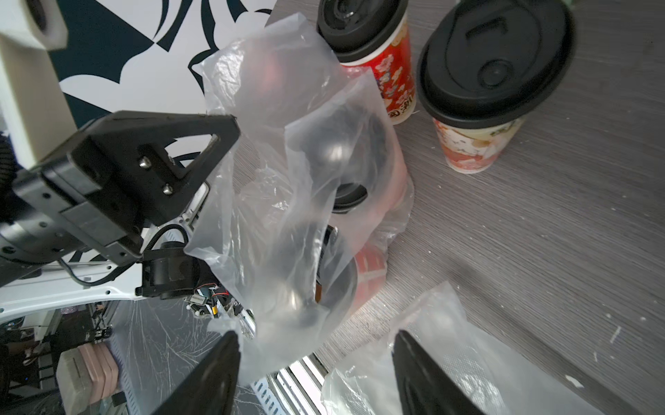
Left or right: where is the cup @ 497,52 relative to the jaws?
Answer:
right
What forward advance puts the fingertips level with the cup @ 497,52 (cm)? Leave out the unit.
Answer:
10.6
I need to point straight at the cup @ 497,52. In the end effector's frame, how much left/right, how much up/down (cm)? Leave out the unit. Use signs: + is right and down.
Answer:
[10.8, -10.4]
